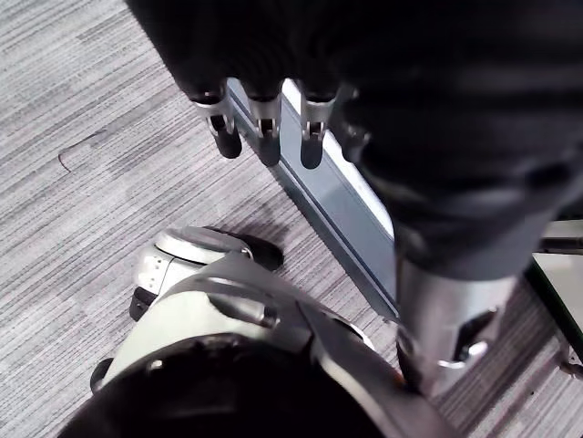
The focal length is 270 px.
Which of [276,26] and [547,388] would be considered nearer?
[276,26]

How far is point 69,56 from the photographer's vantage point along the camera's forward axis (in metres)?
0.55

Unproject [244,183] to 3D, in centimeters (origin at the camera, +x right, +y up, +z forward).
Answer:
(-12.0, 9.3, 59.8)

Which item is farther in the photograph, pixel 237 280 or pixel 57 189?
pixel 57 189

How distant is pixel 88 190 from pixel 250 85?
0.60m

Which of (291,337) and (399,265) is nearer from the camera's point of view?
(399,265)

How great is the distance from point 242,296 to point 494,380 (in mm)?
811

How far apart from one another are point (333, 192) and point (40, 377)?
0.63 meters

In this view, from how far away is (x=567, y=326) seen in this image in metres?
0.73

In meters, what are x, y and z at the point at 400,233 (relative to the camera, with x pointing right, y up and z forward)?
(0.027, -0.002, 0.075)

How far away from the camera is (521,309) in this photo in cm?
71.9

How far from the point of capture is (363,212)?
0.49m

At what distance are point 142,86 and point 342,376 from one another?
679 mm

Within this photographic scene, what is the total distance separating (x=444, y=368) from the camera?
9.4 centimetres

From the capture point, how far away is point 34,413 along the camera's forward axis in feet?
1.63

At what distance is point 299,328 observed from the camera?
123 mm

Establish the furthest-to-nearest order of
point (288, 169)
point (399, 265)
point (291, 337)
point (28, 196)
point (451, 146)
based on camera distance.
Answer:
1. point (28, 196)
2. point (288, 169)
3. point (291, 337)
4. point (399, 265)
5. point (451, 146)

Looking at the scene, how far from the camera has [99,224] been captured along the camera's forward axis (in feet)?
1.77

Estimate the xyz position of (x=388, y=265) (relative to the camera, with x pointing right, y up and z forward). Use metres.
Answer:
(0.158, -0.068, 0.490)

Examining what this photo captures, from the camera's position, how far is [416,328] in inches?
3.48

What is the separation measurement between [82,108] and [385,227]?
0.64 m

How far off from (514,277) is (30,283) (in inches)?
28.14

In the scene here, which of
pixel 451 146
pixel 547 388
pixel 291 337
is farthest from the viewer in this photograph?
pixel 547 388
